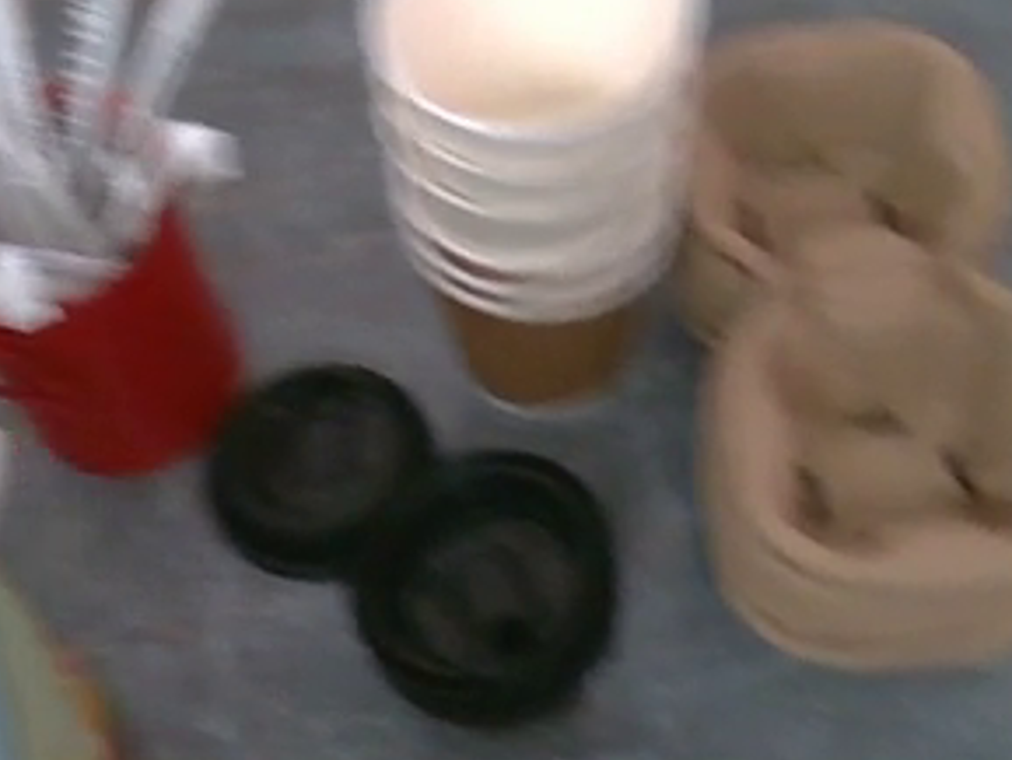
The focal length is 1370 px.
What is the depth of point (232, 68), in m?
0.625
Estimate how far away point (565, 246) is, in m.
0.408
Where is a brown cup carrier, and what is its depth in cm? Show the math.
Pixel: (912, 478)
Edges: (780, 647), (1007, 289)
Apparent span = √((1007 - 780)² + (647 - 289)²) = 424 px
Real span ≈ 12.7 cm
Depth = focal length · real span / apparent span = 1370 · 12.7 / 424 = 41.0 cm
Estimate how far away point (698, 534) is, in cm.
49.6
